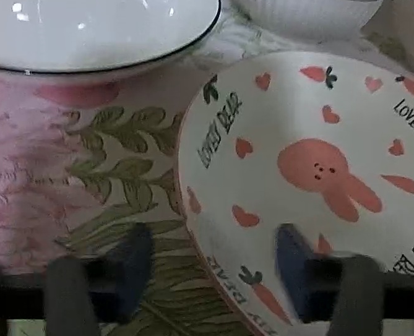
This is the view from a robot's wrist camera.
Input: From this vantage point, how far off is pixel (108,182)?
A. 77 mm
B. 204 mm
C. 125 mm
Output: B. 204 mm
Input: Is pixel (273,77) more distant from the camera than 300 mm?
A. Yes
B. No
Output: B. No
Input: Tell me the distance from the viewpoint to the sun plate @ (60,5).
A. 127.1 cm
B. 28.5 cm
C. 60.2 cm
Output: B. 28.5 cm
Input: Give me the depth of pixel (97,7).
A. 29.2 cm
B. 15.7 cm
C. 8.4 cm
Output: A. 29.2 cm
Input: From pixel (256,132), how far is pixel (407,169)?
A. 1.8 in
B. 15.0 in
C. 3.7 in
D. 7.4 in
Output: C. 3.7 in
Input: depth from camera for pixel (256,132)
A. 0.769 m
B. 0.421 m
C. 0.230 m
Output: C. 0.230 m
